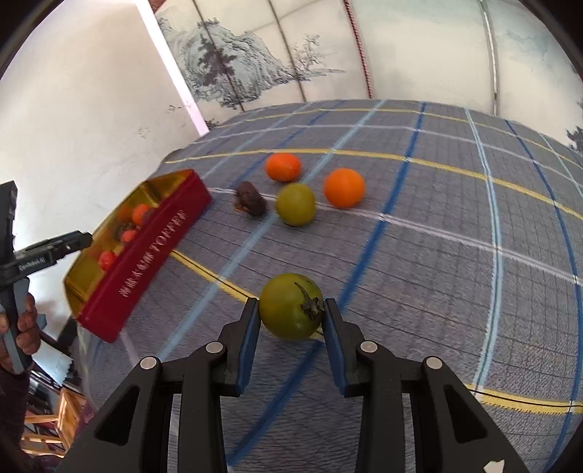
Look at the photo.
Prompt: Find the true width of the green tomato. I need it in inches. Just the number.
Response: 1.3

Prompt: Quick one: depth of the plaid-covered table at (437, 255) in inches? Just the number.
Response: 5.5

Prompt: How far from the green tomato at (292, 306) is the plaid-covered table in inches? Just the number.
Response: 4.5

